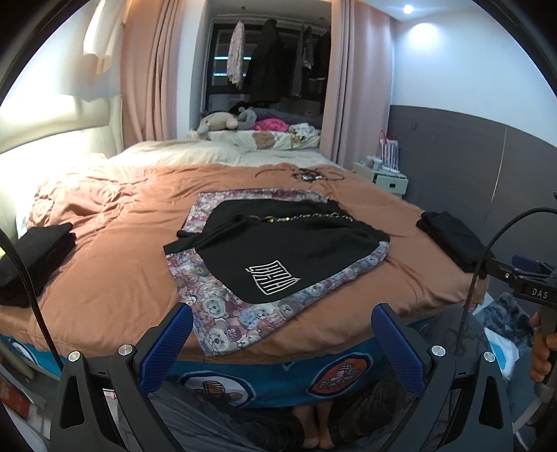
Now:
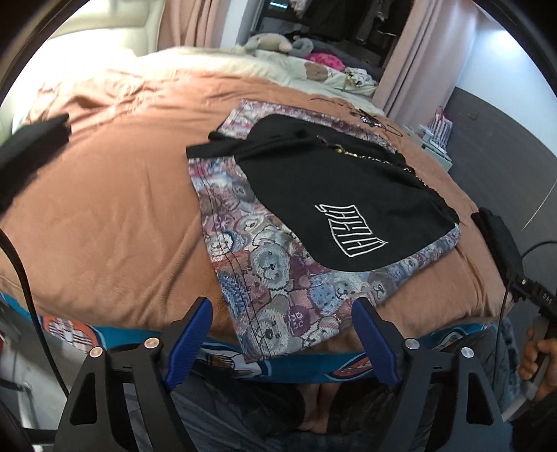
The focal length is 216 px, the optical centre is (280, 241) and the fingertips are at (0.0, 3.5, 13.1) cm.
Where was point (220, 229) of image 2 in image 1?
[189, 294]
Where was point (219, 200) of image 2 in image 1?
[187, 278]
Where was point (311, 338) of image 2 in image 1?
[242, 342]
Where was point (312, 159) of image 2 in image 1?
[248, 234]
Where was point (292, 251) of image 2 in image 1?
[228, 298]
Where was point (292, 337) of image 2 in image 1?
[231, 342]
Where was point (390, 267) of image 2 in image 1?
[295, 294]
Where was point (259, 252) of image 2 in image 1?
[206, 301]
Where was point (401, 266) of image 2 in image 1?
[306, 291]
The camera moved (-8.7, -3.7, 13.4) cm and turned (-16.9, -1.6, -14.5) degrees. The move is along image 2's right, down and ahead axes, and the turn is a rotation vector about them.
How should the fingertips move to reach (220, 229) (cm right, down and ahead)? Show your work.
Match in image 1: (189, 294)
Lens distortion: too large to triangulate
Depth ≈ 19.4 cm
Right of the camera = (x − centre x) × depth / focal length = (220 − 280) × 19.4 / 216 = -5.4 cm
Down from the camera = (y − centre y) × depth / focal length = (229 − 241) × 19.4 / 216 = -1.1 cm
Offset = (right, down, depth) − fingertips = (-5.4, -1.1, 19.4) − (0.0, 3.5, 13.1) = (-5.4, -4.6, 6.3) cm
Is that point where the fingertips would close? no
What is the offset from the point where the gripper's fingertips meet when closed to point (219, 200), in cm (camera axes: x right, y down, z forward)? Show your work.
Match in image 1: (187, 278)
Lens distortion: too large to triangulate
Depth ≈ 21.2 cm
Right of the camera ≈ -6.2 cm
Down from the camera ≈ -4.1 cm
Offset = (right, down, depth) − fingertips = (-6.2, -4.1, 21.2) − (0.0, 3.5, 13.1) = (-6.2, -7.6, 8.1) cm
Is that point where the fingertips would close? no
